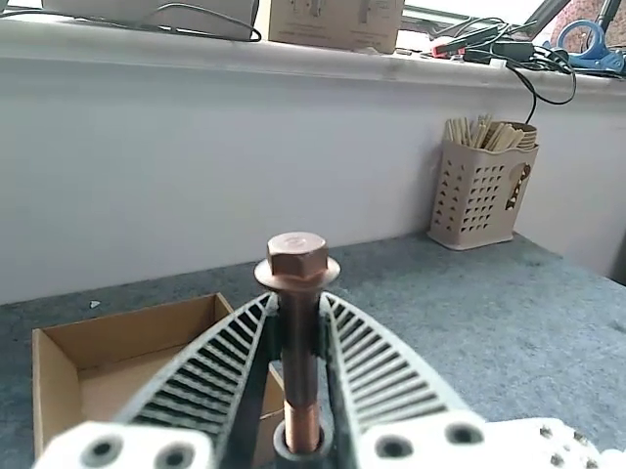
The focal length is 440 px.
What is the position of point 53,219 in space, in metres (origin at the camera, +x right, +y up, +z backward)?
(-0.258, 0.015, -0.440)

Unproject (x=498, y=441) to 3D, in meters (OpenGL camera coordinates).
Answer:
(0.030, -0.034, -0.072)

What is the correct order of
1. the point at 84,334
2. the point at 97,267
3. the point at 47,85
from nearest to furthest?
the point at 84,334 → the point at 47,85 → the point at 97,267

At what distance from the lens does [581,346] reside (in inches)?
19.16

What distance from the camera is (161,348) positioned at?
40.4 centimetres

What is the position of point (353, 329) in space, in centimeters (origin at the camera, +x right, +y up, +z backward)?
(0.9, -2.2, -10.3)

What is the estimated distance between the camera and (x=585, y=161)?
0.87 meters

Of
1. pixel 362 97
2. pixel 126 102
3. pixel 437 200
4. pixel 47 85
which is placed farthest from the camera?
pixel 437 200

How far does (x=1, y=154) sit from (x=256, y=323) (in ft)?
1.31

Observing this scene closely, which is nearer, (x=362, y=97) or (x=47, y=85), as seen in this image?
(x=47, y=85)

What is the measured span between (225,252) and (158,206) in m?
0.10

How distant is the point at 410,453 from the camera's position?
7.0cm

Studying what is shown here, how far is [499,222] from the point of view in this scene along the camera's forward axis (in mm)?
707

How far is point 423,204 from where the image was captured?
70.5cm

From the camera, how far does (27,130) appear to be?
0.40 m

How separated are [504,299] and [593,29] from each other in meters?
0.59

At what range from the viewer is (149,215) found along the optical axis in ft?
1.60

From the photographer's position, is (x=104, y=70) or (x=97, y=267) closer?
(x=104, y=70)

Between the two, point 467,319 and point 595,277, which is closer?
point 467,319

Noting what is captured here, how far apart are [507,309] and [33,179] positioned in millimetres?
535

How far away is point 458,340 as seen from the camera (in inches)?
18.59

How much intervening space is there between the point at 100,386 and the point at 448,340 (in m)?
0.34

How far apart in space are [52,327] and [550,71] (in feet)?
2.45
